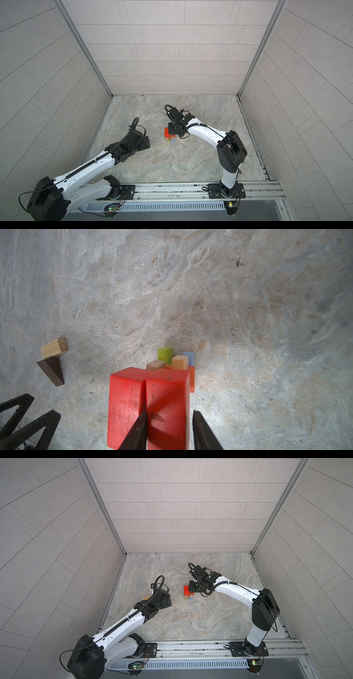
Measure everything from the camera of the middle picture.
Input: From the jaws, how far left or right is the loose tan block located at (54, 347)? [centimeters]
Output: left 24.9
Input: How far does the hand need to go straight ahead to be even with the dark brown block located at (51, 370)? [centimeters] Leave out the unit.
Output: 16.6
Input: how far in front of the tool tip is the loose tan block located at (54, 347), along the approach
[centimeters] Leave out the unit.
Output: 18.3
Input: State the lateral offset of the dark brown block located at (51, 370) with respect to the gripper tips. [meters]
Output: left 0.259
